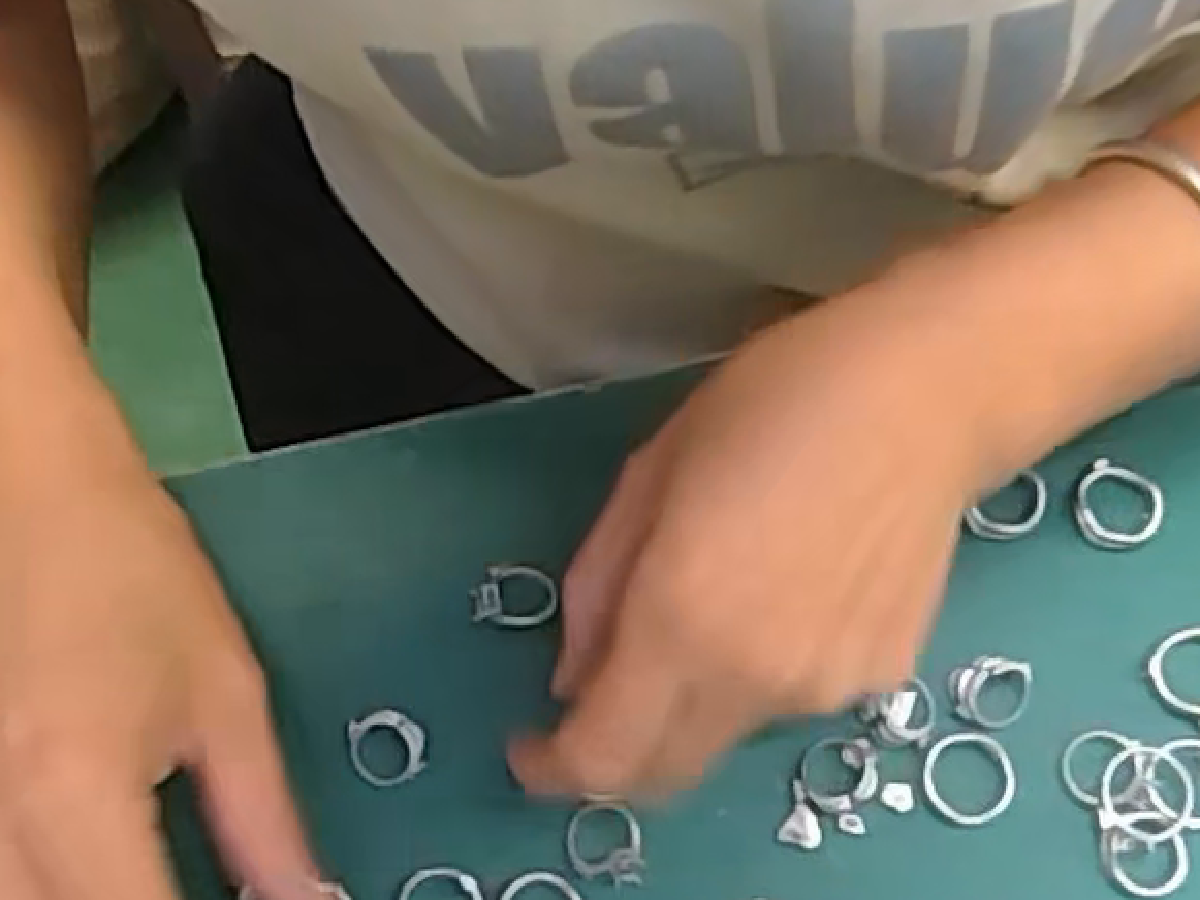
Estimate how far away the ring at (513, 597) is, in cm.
33.9
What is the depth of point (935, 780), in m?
0.33
